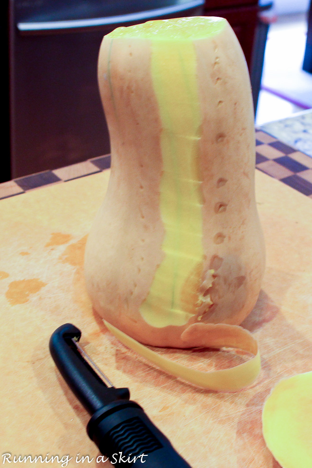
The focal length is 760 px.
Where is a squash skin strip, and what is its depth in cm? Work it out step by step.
Pixel: (196, 376)
Opposite edges: (105, 324), (253, 380)
Apparent size = √((253 - 105)² + (380 - 324)²) = 158 px
Actual size ≈ 10.0 cm
Distance = focal length × actual size / apparent size = 760 × 10.0 / 158 = 48.1 cm
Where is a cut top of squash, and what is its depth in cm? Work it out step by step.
Pixel: (173, 28)
Opposite edges: (107, 35), (225, 24)
Apparent size = √((225 - 107)² + (35 - 24)²) = 119 px
Actual size ≈ 7.2 cm
Distance = focal length × actual size / apparent size = 760 × 7.2 / 119 = 46.0 cm
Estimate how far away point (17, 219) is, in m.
0.637
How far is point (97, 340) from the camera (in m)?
0.519
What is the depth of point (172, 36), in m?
0.451
